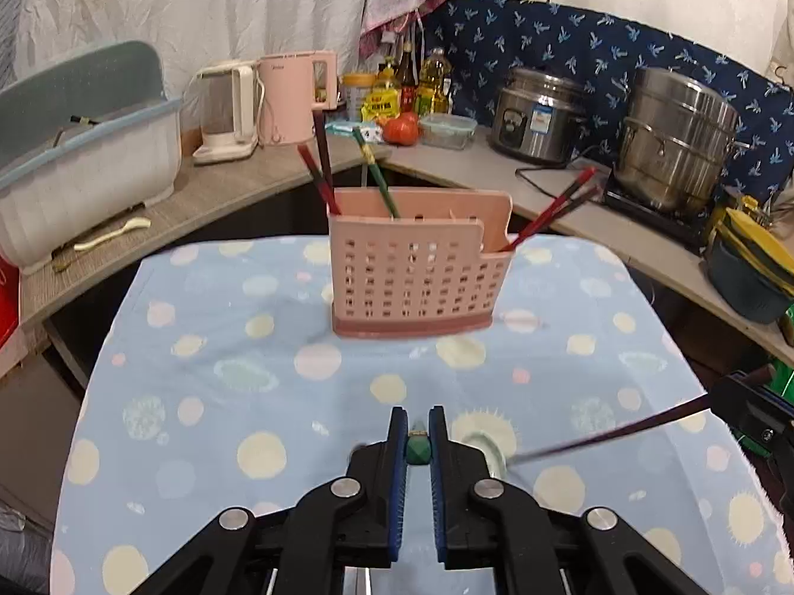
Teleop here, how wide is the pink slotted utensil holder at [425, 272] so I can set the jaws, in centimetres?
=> Somewhere near 17.9 centimetres.
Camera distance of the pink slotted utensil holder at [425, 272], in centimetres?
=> It's roughly 34.9 centimetres from the lens.
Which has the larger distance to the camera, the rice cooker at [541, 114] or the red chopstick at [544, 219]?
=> My answer is the rice cooker.
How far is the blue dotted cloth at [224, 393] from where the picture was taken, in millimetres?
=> 321 millimetres or so.
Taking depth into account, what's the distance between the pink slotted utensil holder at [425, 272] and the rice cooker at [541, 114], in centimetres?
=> Somewhere around 72.6 centimetres.
